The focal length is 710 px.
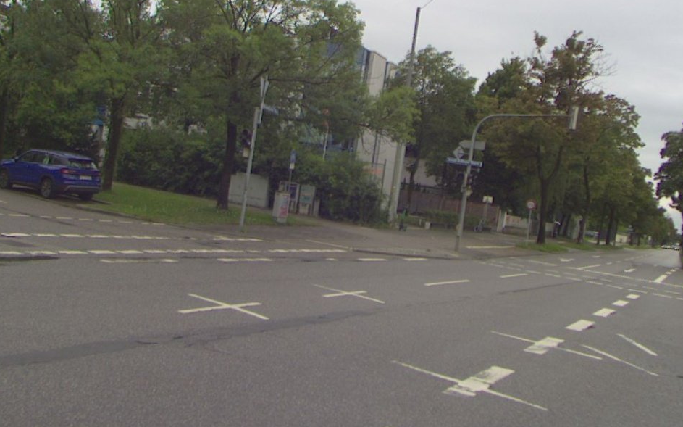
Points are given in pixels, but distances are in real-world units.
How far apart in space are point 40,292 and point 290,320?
2.92 metres

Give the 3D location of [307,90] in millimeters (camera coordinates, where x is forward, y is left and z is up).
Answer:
(27317, 1326, 4544)

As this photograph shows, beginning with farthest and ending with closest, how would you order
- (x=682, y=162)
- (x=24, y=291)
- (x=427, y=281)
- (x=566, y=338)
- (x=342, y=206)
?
(x=682, y=162)
(x=342, y=206)
(x=427, y=281)
(x=566, y=338)
(x=24, y=291)

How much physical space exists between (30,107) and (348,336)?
138 ft

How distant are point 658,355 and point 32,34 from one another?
2710cm

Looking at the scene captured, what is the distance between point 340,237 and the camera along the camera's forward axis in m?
27.4

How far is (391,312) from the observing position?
34.7ft

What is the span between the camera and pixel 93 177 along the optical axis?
25342 millimetres

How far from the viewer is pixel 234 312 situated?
8510mm

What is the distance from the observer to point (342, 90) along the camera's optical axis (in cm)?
2929

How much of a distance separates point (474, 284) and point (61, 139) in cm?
3637

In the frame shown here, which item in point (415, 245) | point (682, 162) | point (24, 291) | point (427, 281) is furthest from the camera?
point (682, 162)

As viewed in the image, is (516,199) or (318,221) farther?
(516,199)

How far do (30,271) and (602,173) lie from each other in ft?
213

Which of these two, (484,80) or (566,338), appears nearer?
(566,338)

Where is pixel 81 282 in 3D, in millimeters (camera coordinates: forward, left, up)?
(9304, 3432, -870)

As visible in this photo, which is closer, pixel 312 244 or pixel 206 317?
pixel 206 317

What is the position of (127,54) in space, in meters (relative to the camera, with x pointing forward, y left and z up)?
(27.48, 8.36, 5.96)

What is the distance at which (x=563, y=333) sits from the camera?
1095 cm

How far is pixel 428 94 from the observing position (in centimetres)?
4931

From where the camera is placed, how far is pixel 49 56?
27.4m

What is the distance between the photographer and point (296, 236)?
80.3 ft

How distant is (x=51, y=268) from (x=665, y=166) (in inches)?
2068
